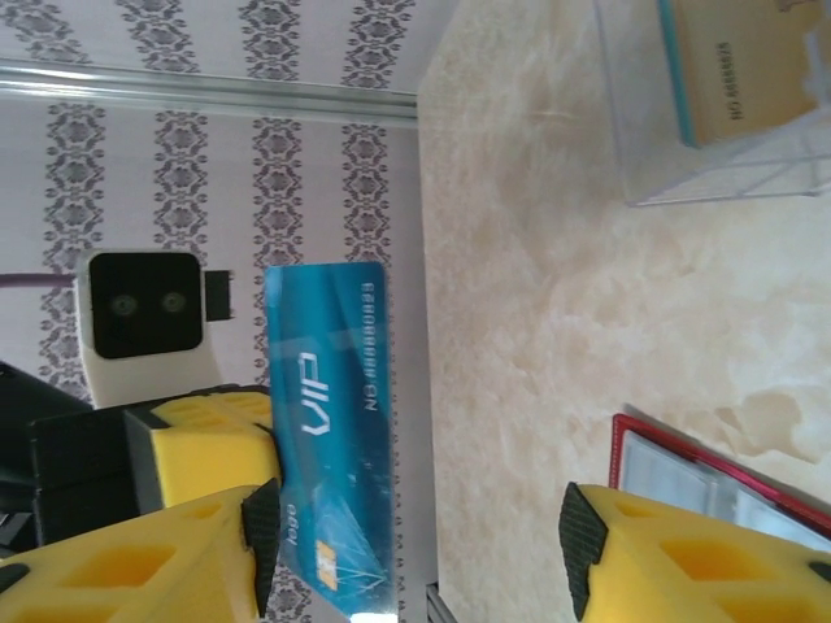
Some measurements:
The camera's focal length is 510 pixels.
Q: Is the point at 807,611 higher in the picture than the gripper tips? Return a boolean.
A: false
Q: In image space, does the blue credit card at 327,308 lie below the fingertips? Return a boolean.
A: false
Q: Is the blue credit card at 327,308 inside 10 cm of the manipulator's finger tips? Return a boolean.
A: true
